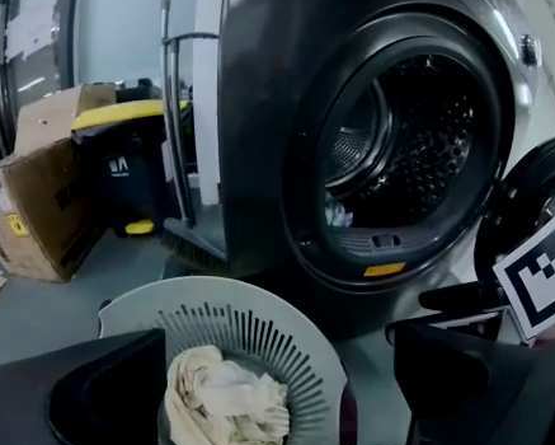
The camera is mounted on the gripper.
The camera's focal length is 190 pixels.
Camera distance of the basket at x=286, y=350?
Options: 143 millimeters | 291 millimeters
291 millimeters
Find the distance between pixel x=161, y=332 and the camera.
Options: 29 millimeters | 51 millimeters | 91 millimeters | 16 millimeters
91 millimeters
Depth to pixel x=349, y=376, please.
Options: 1330 millimeters | 396 millimeters | 2438 millimeters | 726 millimeters
396 millimeters
